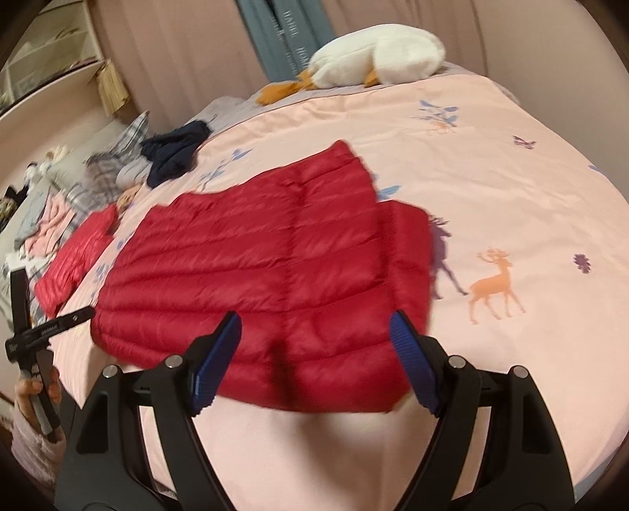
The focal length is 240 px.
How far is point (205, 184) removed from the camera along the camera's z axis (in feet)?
1.821

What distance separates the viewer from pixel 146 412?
16.6 centimetres

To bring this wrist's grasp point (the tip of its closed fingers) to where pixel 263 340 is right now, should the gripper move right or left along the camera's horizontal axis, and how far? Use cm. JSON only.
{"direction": "left", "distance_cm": 3.3}

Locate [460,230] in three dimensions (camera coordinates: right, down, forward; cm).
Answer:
(14.8, -2.0, 21.4)

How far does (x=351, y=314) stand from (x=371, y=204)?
94mm

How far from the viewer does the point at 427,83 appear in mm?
507

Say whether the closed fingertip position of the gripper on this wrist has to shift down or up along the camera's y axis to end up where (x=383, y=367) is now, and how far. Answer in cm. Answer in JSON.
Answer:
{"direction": "down", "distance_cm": 2.5}

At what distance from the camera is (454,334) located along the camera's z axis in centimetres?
15.0

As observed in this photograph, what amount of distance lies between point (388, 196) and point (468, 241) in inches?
4.75

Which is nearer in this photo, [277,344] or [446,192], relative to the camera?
[277,344]

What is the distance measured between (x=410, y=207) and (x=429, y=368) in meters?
0.154

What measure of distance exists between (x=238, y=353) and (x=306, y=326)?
48mm

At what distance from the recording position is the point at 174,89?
1.119 meters

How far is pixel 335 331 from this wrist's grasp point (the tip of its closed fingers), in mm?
14

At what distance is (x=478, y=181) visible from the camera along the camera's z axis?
0.833 ft

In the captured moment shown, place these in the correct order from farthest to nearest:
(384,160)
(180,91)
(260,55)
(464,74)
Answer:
(180,91), (260,55), (464,74), (384,160)

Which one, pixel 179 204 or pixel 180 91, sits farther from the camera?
pixel 180 91

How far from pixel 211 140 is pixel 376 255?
0.786 meters

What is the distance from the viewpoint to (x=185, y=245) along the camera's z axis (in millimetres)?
211

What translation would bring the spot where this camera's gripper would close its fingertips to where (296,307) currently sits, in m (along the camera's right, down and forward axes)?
(-0.013, 0.000, 0.019)

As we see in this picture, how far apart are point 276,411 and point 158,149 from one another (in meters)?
0.935

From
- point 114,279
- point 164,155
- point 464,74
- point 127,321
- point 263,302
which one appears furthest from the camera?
point 164,155

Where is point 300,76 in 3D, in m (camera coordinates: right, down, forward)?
(-0.063, -0.743, 0.841)

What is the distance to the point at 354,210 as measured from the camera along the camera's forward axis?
0.187 meters

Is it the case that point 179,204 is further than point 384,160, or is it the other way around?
point 384,160

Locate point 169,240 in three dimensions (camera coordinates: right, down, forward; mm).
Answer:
(-155, -10, 225)

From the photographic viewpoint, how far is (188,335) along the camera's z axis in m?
0.150
